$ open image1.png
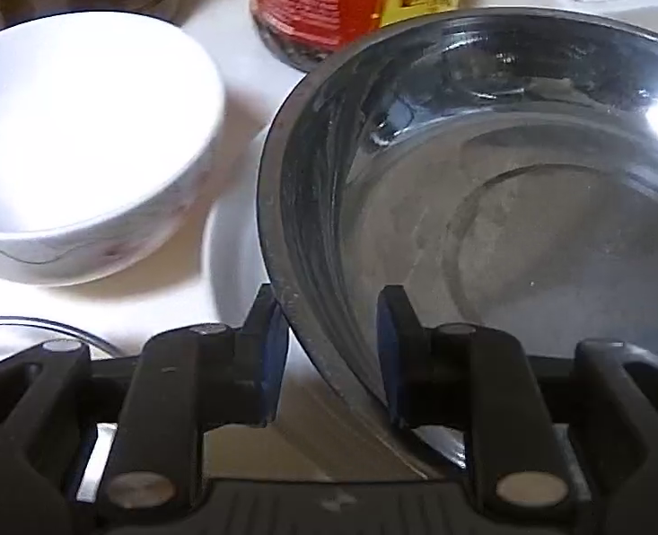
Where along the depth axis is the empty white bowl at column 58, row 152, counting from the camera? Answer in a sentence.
It's 272 millimetres away.
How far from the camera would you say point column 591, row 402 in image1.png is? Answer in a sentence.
The depth is 88 millimetres.
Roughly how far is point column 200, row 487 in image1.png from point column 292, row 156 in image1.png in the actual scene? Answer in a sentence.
My estimate is 126 millimetres.
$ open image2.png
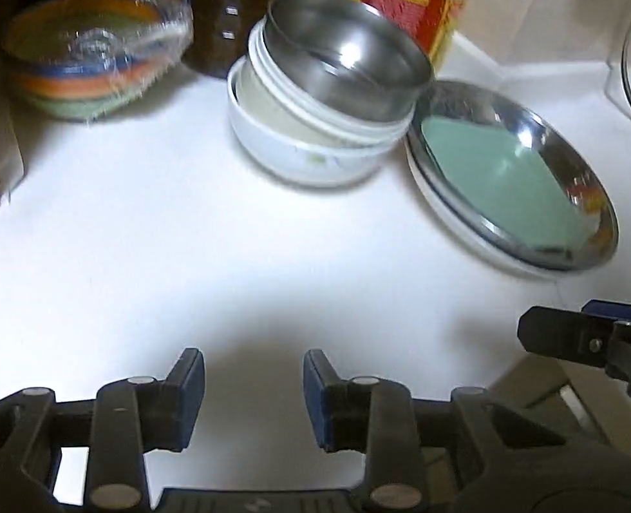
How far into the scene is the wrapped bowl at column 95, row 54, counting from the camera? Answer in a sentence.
It's about 273 millimetres away.
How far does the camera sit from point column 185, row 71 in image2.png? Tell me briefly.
Around 406 millimetres.
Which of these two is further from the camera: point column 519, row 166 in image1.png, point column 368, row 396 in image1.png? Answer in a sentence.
I think point column 519, row 166 in image1.png.
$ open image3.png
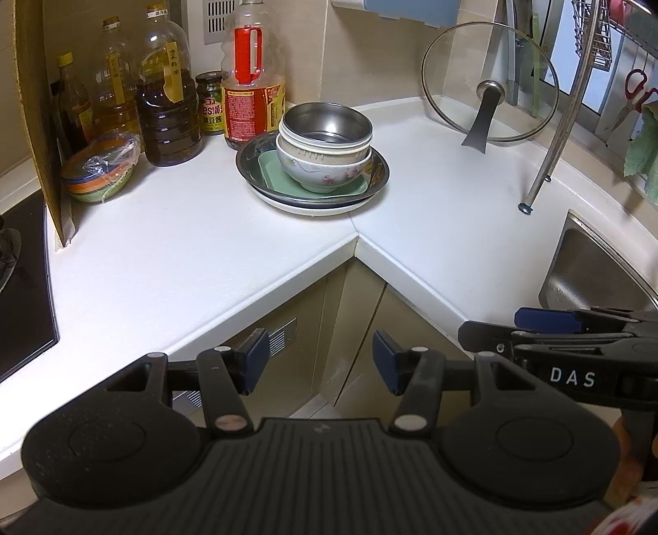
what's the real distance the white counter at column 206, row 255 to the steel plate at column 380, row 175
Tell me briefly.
About 255 millimetres apart.
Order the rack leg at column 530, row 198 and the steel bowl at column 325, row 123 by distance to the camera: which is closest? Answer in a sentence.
Pretty sure it's the steel bowl.
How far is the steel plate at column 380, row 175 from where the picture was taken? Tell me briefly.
Looks like 410 millimetres.
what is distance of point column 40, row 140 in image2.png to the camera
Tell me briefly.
Estimated at 314 millimetres.
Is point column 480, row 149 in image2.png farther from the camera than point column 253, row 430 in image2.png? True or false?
True.
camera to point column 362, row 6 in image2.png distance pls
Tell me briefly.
307 millimetres or so.
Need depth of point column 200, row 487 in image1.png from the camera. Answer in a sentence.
It's roughly 68 millimetres from the lens.
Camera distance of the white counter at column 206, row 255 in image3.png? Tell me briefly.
Around 344 millimetres.
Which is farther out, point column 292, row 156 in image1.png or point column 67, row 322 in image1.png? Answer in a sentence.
I think point column 67, row 322 in image1.png.
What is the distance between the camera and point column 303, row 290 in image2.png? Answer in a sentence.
I'd say 295 millimetres.
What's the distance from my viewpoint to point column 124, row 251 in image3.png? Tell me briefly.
Roughly 339 millimetres from the viewpoint.
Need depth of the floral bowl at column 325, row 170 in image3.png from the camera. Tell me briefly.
About 347 millimetres from the camera.
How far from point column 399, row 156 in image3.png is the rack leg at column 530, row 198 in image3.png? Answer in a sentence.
They're about 266 millimetres apart.
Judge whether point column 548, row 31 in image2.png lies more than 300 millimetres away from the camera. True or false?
True.
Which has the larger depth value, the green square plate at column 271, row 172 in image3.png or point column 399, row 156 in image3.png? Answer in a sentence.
Point column 399, row 156 in image3.png, it's more distant.
